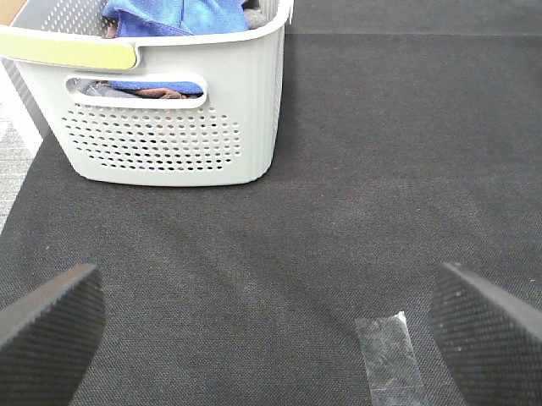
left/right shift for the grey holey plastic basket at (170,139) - left by 9 centimetres
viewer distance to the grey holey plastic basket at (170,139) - 41 centimetres
